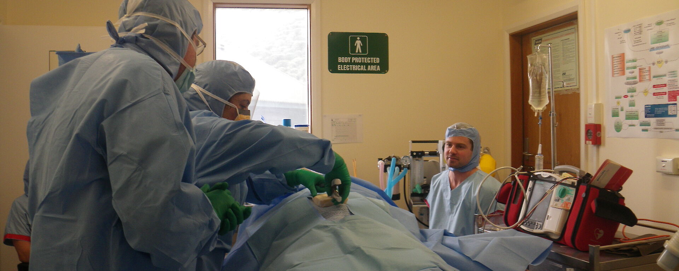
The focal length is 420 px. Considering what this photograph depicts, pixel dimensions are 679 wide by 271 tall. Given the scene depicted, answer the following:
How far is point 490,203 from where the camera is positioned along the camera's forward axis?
2443mm

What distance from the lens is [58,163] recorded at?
32.3 inches

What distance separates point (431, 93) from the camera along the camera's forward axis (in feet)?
12.5

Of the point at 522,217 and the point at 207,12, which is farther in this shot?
the point at 207,12

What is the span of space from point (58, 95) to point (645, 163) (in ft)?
9.42

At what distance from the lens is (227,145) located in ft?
3.82

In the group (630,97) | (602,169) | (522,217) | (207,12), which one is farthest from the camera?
(207,12)

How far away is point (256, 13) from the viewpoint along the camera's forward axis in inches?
146

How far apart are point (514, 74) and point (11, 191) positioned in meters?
4.11

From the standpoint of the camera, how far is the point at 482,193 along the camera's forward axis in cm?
247

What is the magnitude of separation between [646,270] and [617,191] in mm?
294

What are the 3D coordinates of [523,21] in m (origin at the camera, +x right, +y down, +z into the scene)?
(1.54, -0.95, 3.49)

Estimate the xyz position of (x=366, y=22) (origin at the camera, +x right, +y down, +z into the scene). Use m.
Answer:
(0.24, -1.00, 3.69)

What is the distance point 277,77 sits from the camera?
12.2 ft

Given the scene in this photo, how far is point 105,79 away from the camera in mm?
846

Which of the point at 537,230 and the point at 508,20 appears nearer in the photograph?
the point at 537,230

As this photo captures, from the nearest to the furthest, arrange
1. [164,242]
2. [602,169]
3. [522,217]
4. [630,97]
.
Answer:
[164,242], [602,169], [522,217], [630,97]

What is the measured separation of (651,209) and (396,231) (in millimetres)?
2154

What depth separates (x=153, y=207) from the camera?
799mm

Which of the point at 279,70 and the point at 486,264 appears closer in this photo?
the point at 486,264

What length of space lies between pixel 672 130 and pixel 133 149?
2667 mm

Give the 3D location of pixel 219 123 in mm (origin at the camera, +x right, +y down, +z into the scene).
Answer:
(-349, -34, 1215)

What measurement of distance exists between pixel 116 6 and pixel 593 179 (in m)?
3.57
